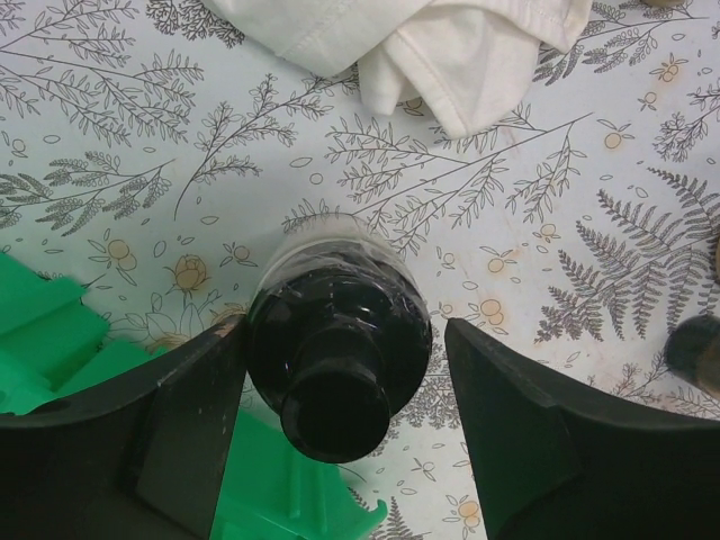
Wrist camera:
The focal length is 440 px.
[request] Am I right that the black cap seen at <338, 338> is wider than 5 cm? Write 1 for yes and 0 for no.
[reply] 0
[request] Can you tell how far the black cap seen at <338, 338> is from the camera in centimetres?
[reply] 10.9 cm
